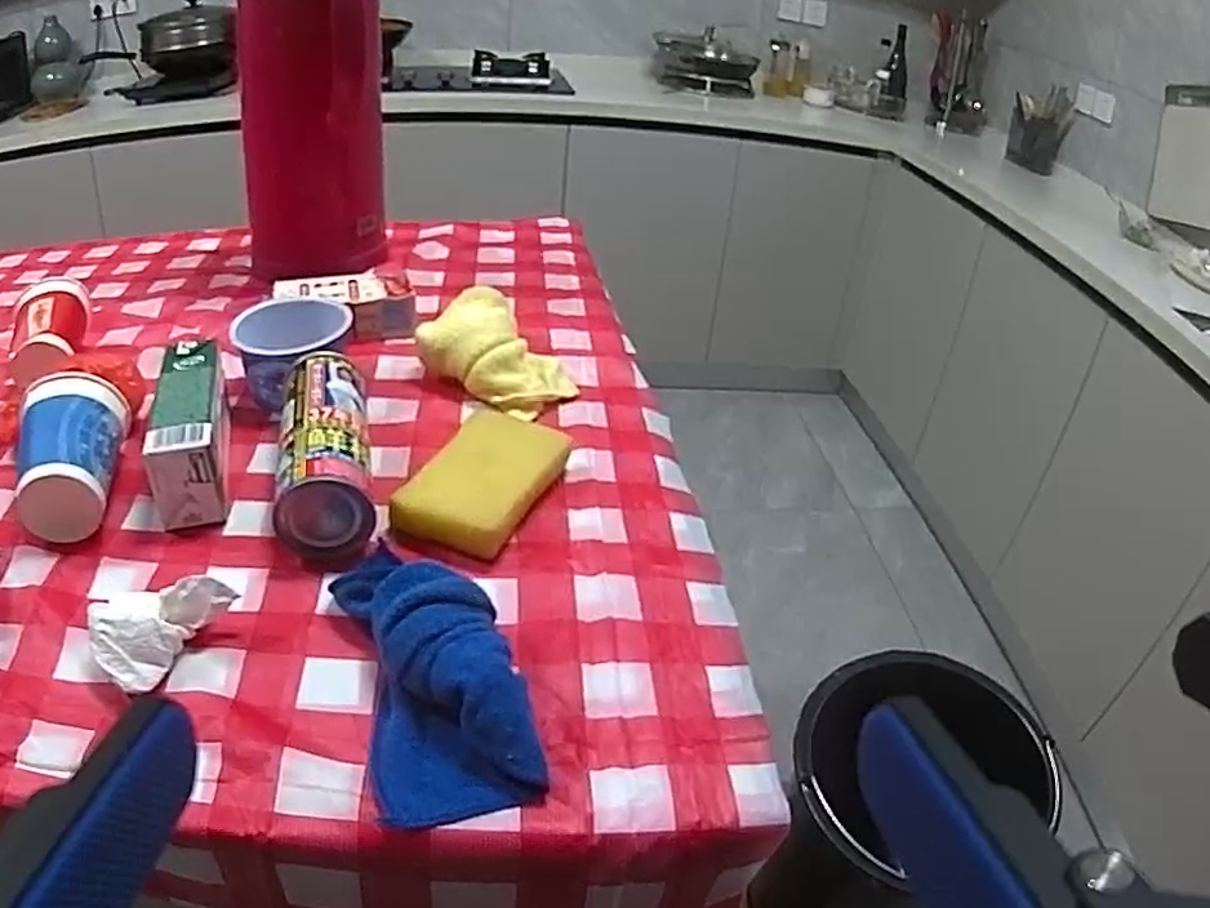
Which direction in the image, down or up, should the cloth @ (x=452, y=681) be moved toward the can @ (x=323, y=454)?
up

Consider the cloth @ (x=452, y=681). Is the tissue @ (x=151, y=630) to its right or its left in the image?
left

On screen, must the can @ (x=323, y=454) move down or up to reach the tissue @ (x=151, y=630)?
down

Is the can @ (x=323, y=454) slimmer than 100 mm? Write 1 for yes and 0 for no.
1

